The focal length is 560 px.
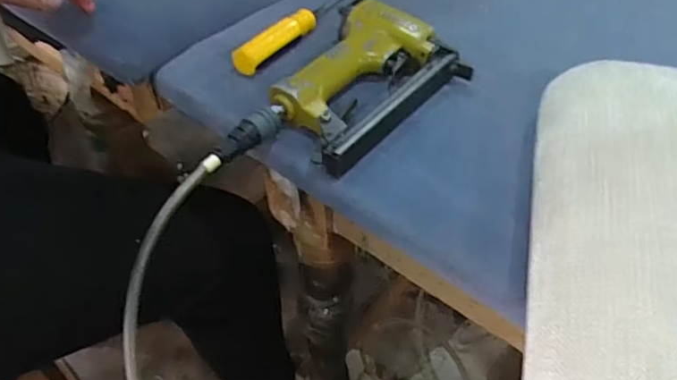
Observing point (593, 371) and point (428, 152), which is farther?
point (428, 152)

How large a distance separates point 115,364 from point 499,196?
103.0cm

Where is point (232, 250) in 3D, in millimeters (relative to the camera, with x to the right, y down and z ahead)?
(-151, 86, 790)

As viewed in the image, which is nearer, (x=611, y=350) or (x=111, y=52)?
(x=611, y=350)

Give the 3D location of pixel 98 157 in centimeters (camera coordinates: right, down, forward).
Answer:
(-59.2, -8.0, 137.1)

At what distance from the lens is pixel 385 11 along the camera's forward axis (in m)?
0.546

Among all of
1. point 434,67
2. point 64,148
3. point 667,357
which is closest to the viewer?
point 667,357

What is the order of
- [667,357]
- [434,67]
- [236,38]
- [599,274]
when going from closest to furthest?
1. [667,357]
2. [599,274]
3. [434,67]
4. [236,38]

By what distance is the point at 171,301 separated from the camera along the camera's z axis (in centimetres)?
71.9

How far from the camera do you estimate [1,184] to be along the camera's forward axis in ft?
1.987

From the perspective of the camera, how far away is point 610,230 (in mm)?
316

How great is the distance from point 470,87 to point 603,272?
268 mm

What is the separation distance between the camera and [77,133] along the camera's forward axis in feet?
4.274

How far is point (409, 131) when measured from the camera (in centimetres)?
47.9

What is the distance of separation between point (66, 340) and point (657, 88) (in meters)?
0.695

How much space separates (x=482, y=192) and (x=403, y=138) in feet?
0.291

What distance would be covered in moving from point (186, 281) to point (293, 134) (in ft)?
1.127

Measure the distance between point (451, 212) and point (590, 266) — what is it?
0.121m

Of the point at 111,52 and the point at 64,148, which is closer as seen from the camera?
the point at 111,52

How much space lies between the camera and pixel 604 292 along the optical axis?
0.291 meters

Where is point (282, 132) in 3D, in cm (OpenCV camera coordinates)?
(-4.9, -5.0, 48.1)

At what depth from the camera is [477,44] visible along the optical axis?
59.0cm

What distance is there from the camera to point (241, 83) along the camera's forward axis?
53.2 centimetres
